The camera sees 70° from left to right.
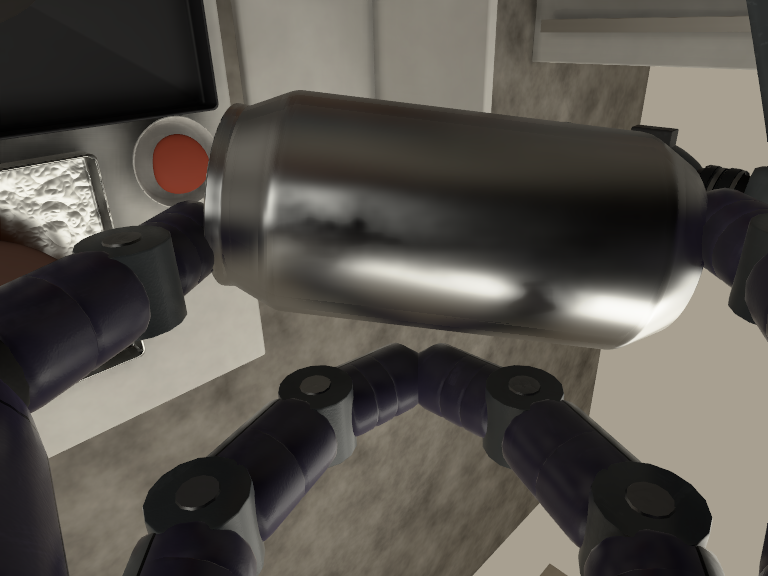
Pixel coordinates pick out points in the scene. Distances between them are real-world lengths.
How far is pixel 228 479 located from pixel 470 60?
1.460m

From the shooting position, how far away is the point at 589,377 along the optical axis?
527.8 centimetres

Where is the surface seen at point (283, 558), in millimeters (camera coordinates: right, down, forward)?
(-505, 1360, 2779)

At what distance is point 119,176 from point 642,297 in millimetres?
998

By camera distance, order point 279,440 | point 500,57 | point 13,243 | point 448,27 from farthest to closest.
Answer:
1. point 500,57
2. point 448,27
3. point 13,243
4. point 279,440

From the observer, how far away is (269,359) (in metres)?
2.318

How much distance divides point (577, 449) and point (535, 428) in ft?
0.036

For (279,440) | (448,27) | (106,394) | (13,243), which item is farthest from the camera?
(448,27)

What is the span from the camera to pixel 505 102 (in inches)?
117.16

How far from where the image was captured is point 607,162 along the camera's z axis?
12.8 cm

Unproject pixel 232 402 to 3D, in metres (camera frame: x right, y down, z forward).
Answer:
(-0.615, 0.465, 2.245)

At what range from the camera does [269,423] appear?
0.421ft

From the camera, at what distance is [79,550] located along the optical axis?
1.949 meters

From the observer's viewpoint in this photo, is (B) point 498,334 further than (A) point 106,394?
No

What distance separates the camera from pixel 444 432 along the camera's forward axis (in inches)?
140.77

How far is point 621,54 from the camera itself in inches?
105.97

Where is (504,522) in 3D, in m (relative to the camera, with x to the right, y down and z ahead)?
(1.050, 2.043, 4.815)

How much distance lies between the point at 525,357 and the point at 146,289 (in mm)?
4185

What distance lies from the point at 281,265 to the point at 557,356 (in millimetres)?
4693

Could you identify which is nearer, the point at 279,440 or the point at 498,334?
the point at 279,440

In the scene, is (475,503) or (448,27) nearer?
(448,27)

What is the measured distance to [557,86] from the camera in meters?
3.305

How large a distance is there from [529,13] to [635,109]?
1.747 meters
